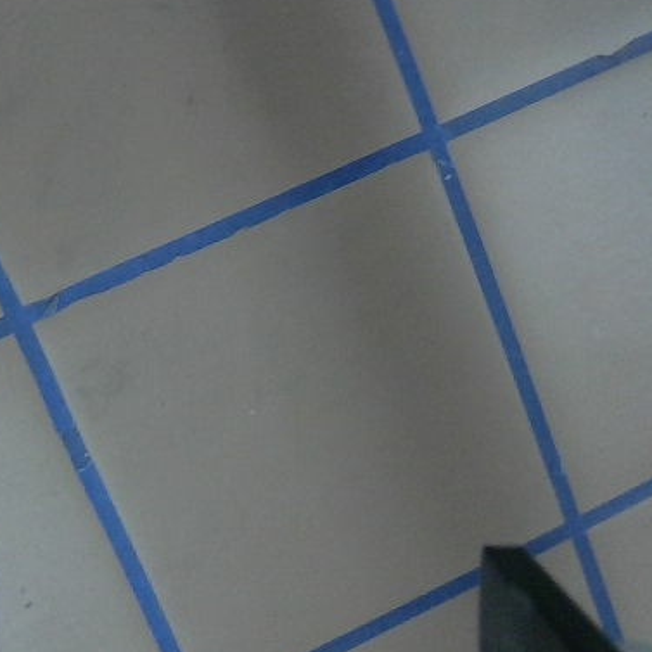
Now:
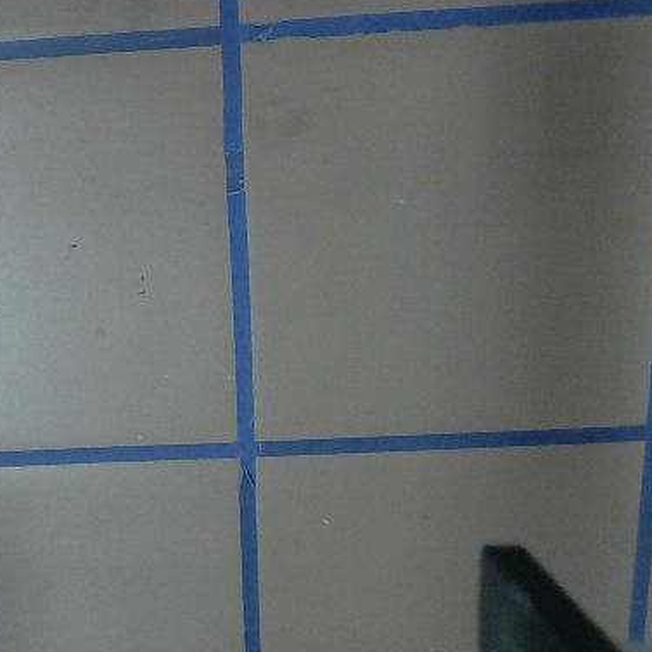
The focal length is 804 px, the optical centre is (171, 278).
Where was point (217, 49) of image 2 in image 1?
[10, 339]
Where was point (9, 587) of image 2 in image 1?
out of view
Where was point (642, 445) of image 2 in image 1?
[568, 542]
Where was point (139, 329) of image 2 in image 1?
[38, 644]
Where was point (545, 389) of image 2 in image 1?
[459, 530]
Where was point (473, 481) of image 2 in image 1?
[430, 646]
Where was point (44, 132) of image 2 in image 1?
out of view
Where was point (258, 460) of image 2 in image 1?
out of view
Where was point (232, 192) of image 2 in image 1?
[81, 469]
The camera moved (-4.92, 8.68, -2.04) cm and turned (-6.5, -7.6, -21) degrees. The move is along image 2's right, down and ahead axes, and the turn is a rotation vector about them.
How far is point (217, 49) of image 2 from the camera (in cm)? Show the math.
Same point in image 1: (10, 339)
Lens distortion: small
With the camera's turn undone = (10, 339) rotated by (6.5, 7.6, 21) degrees = (122, 208)
Disparity in y = 208 − 49 = 159 px
Pixels from centre = 208 − 278 = -70 px
Depth = (focal length × move down − pixels from centre × move ahead) / disparity = (804 × 8.68 − (-70) × (-2.04)) / 159 = (6978.72 − 142.8) / 159 = 6835.92 / 159 = 43.0 cm
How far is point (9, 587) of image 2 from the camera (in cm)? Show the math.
Same point in image 1: out of view, so can't triangulate
Depth by eye ≈ 51.3 cm
